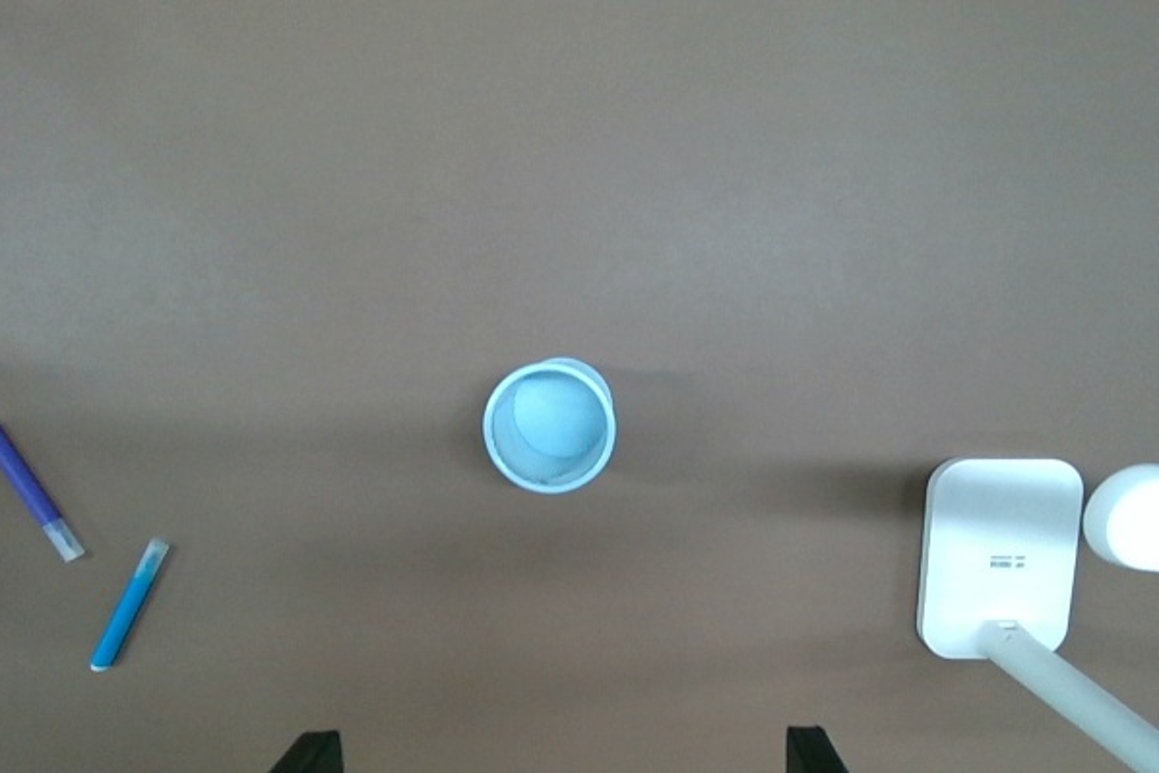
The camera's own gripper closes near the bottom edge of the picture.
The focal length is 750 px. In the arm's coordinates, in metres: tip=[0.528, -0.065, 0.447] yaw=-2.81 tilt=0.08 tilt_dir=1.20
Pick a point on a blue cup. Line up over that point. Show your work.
Blue cup: at (547, 425)
Going straight down, the gripper lands at: (624, 444)
Error right in the image ≈ -0.060 m
Error up in the image ≈ 0.017 m
Image right, in the arm's axes = (cos(yaw), sin(yaw)) = (cos(-2.81), sin(-2.81)) = (-0.946, -0.326)
Image up, in the arm's axes = (-sin(yaw), cos(yaw)) = (0.326, -0.946)
Move = error right * image right + error up * image up = -0.060 * (-0.946, -0.326) + 0.017 * (0.326, -0.946) = (0.062, 0.003) m
New position = tip + move = (0.528, -0.065) + (0.062, 0.003) = (0.590, -0.062) m
Distance to move = sqrt(0.062^2 + 0.003^2) = 0.062 m
Lined up before moving (within 0.02 m)? 0.062 >= 0.02, so no
